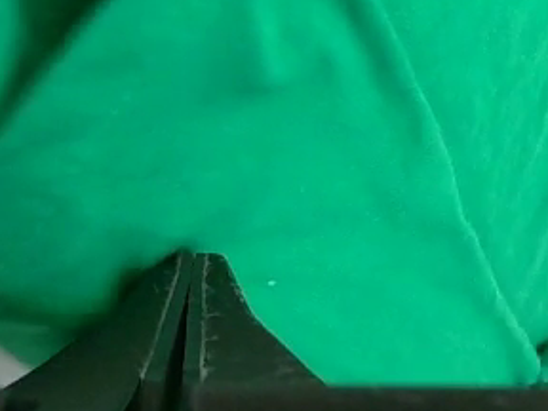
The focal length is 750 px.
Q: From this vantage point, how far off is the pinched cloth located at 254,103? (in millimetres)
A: 150 mm
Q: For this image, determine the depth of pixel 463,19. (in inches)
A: 8.4 in
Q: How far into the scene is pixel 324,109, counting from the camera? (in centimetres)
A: 16.9 cm
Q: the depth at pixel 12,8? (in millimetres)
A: 101 mm
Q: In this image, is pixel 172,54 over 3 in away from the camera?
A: yes
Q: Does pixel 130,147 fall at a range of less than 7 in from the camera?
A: yes
